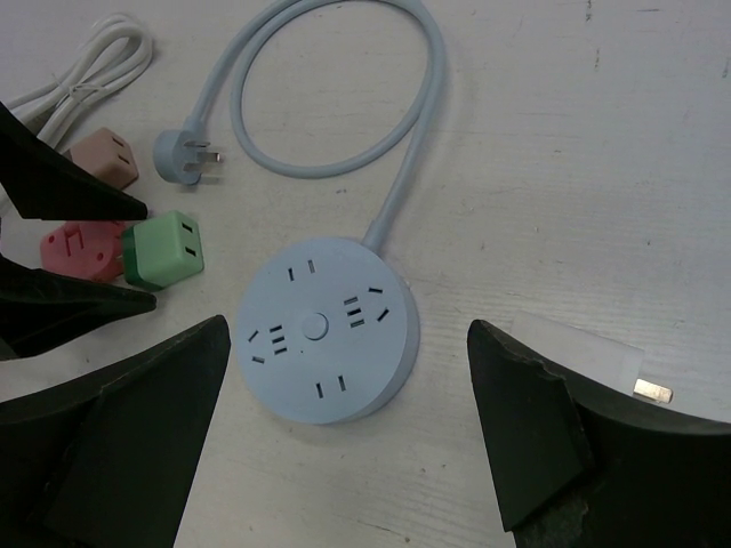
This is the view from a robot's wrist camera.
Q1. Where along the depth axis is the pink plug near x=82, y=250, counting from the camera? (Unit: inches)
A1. about 12.6 inches

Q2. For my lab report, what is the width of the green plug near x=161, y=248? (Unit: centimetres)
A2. about 5.0 centimetres

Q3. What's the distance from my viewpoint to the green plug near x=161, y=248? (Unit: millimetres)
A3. about 286 millimetres

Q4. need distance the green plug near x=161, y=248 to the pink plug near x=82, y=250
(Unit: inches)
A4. about 3.2 inches

